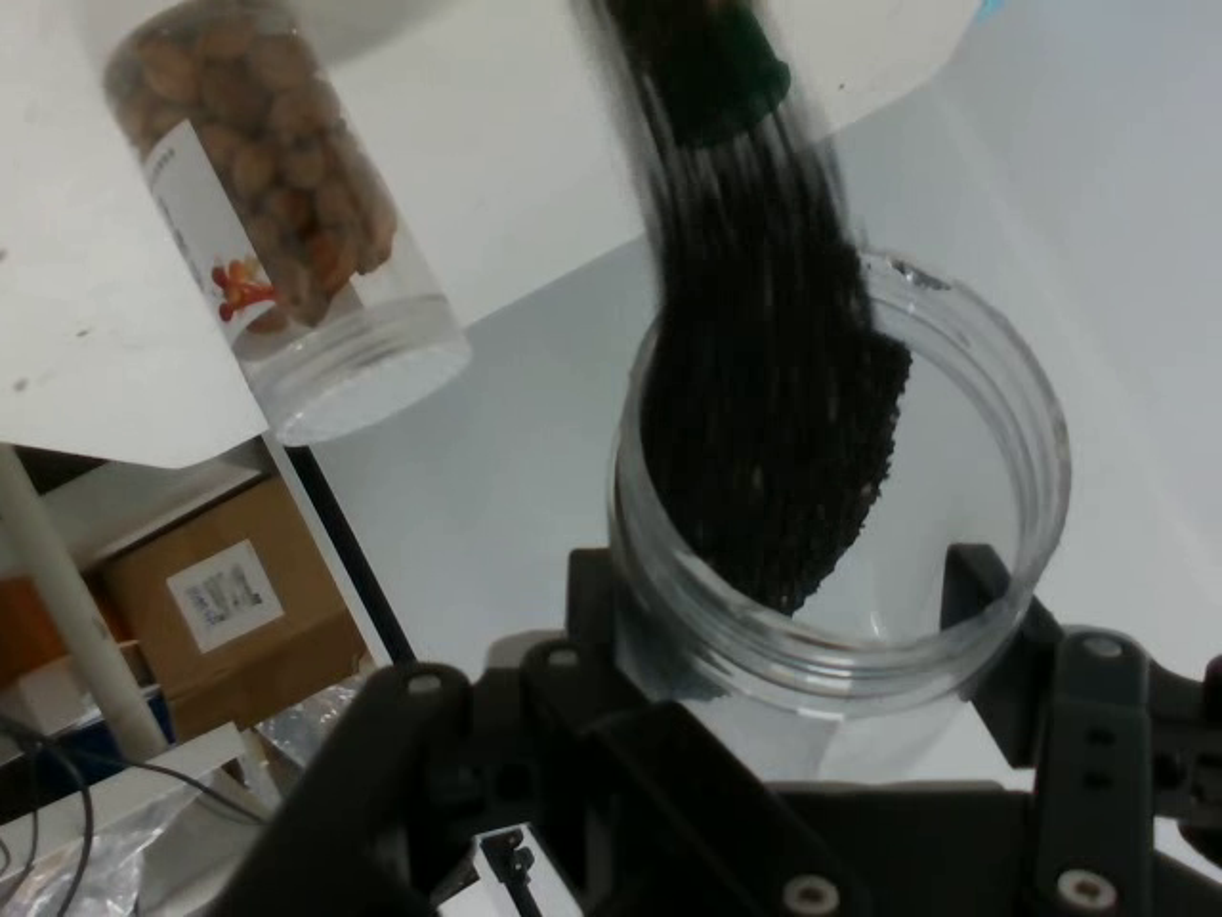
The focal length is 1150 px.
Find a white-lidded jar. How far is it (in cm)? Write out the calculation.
Pixel: (298, 249)
Edges: (176, 239), (357, 144)
Apparent span = sqrt((357 - 176)^2 + (239 - 144)^2) = 204 px
True span: about 5.9 cm
Distance from the camera = focal length * true span / apparent span = 1150 * 5.9 / 204 = 33.3 cm
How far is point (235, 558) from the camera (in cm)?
130.5
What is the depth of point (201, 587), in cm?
130.5
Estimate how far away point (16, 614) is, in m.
1.155
